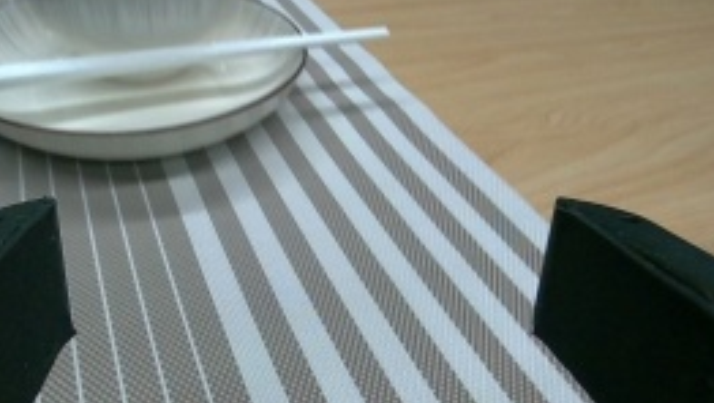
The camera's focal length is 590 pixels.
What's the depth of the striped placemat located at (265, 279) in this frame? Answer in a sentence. The photo places the striped placemat located at (265, 279) at a depth of 9 in.
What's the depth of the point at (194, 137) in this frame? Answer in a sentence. The photo places the point at (194, 137) at a depth of 10 in.
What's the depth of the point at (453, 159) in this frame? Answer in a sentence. The photo places the point at (453, 159) at a depth of 12 in.
